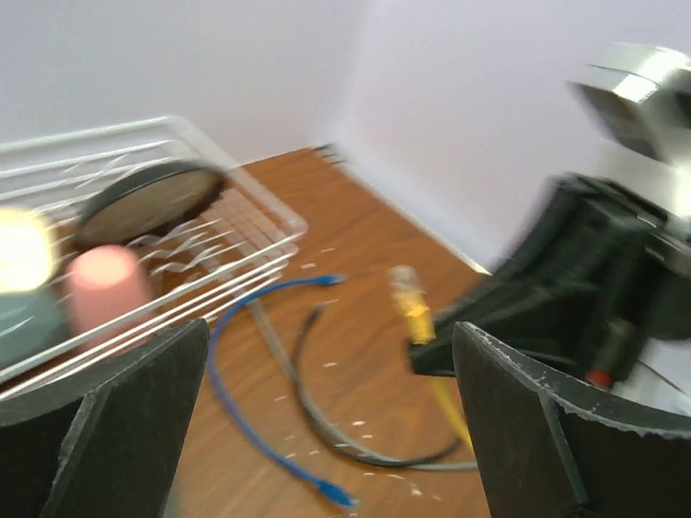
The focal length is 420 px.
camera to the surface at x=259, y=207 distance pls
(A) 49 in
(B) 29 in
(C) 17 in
(B)
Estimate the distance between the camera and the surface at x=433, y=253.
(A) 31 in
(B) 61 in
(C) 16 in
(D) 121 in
(A)
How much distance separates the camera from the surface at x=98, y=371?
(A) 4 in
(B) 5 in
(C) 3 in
(A)
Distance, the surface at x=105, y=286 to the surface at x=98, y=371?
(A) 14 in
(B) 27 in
(A)
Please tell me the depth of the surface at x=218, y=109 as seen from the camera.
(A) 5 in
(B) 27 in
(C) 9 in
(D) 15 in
(B)
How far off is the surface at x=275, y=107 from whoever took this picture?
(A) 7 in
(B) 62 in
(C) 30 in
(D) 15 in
(C)
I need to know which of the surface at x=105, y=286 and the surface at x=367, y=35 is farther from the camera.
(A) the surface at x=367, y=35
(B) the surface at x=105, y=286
(A)
